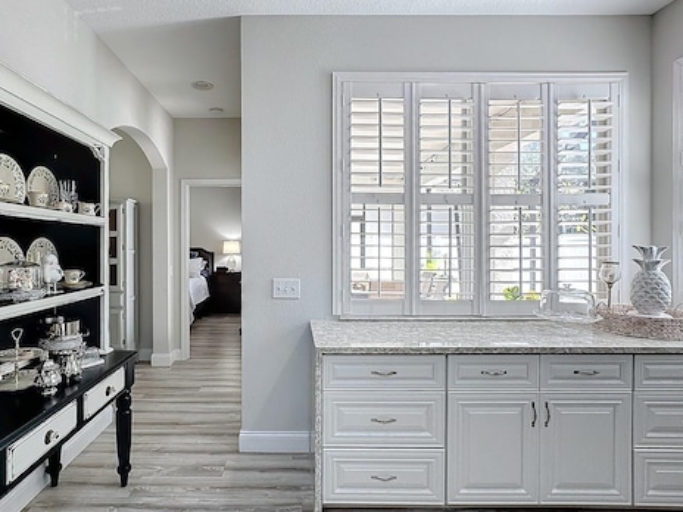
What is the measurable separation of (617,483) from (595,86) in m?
2.31

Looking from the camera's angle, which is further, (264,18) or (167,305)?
(167,305)

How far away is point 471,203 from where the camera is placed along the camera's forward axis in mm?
3076

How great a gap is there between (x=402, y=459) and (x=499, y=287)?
1290 mm

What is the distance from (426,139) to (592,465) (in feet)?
6.47

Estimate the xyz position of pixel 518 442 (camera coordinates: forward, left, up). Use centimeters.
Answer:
(244, -86, -91)

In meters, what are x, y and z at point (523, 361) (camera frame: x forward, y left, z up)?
(2.43, -0.88, -0.51)

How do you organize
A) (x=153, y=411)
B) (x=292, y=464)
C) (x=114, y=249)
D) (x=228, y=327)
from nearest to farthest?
(x=292, y=464), (x=153, y=411), (x=114, y=249), (x=228, y=327)

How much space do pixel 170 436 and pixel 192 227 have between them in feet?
22.6

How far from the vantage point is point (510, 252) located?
311cm

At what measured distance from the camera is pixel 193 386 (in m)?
4.36

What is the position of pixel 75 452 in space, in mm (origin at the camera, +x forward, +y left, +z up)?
(2874, 1712, -1265)

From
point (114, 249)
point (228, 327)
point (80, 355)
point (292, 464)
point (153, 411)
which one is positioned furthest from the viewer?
point (228, 327)

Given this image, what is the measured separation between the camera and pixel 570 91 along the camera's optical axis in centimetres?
312

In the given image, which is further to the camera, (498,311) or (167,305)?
(167,305)

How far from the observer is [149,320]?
5234 mm

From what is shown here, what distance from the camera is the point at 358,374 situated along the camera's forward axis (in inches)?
92.7

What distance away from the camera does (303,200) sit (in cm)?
298

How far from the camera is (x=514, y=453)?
2434 millimetres

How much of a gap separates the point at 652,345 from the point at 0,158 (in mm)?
3259

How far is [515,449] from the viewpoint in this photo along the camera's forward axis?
244 cm

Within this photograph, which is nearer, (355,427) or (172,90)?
(355,427)

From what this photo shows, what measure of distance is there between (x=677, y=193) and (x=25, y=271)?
356cm
